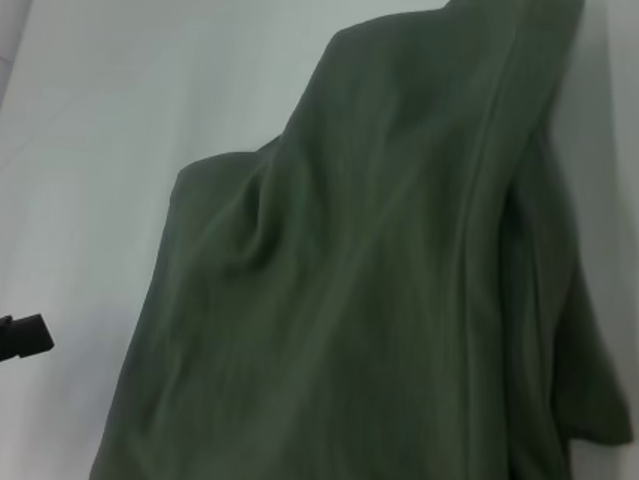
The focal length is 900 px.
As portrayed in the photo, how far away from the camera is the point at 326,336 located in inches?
10.83

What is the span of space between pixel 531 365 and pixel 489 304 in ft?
0.059

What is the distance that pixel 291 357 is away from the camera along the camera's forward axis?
0.314 metres

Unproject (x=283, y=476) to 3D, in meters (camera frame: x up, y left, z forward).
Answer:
(-0.070, 0.011, 0.273)

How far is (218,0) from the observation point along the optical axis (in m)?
0.624

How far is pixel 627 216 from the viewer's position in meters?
0.274

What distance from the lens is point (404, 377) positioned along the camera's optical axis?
0.826ft

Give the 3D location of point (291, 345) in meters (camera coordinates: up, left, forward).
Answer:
(-0.037, 0.010, 0.318)

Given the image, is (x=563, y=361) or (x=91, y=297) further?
(x=91, y=297)

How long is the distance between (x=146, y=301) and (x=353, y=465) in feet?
0.711

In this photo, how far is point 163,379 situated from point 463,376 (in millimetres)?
186

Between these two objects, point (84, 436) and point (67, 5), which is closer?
point (84, 436)

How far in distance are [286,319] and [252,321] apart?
0.079ft

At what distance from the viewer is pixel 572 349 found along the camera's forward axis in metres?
0.252

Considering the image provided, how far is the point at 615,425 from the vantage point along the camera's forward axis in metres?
0.245

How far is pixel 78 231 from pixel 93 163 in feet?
0.210

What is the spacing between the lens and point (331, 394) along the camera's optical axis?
26.6 centimetres

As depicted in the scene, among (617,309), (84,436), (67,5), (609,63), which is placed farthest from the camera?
(67,5)

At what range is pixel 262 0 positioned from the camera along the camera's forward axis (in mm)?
560

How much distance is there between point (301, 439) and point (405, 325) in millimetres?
48

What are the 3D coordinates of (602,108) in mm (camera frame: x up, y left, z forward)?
(43, -92, 297)

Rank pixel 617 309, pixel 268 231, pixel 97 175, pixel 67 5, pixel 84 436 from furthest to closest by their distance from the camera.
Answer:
pixel 67 5 → pixel 97 175 → pixel 84 436 → pixel 268 231 → pixel 617 309

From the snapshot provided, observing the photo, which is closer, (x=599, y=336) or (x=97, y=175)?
(x=599, y=336)
